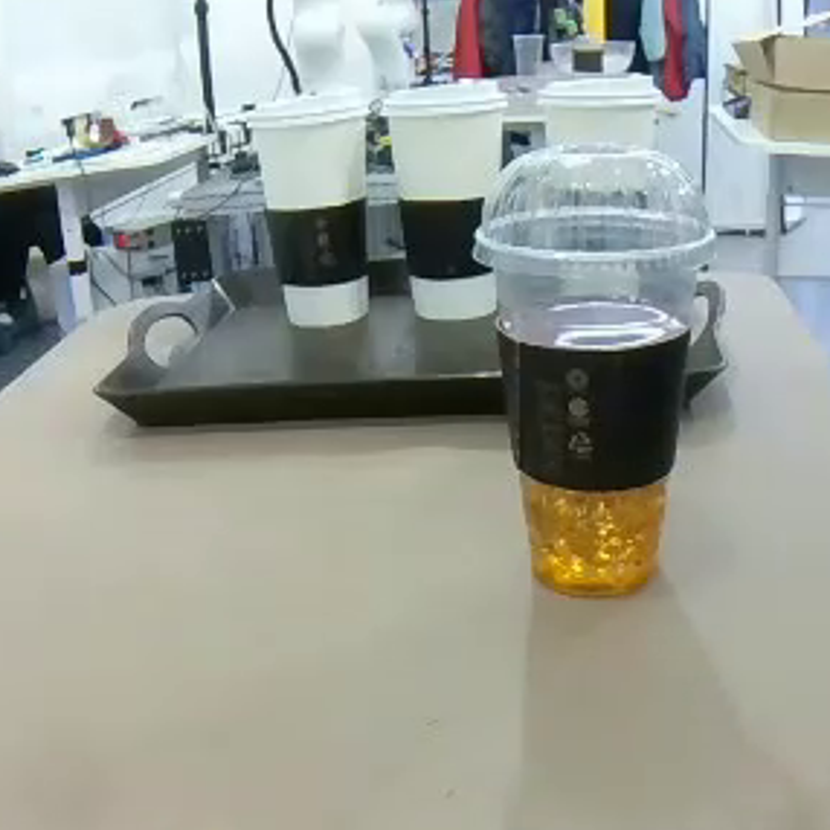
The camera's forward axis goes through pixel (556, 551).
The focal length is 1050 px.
Tell me the x, y and z of the lid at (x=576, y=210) as seen from the camera, in millimeters, with x right, y down, z forward.
Answer:
(7, -122, 354)
position of the white cup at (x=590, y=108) wrt camera, x right, y down, z forward, units millimeters?
Answer:
(20, -268, 588)
